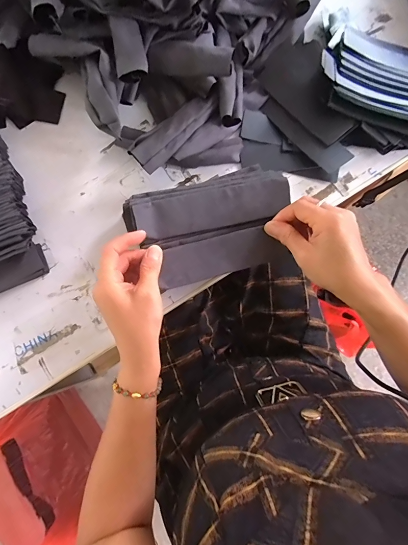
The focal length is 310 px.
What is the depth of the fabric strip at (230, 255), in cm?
37.5
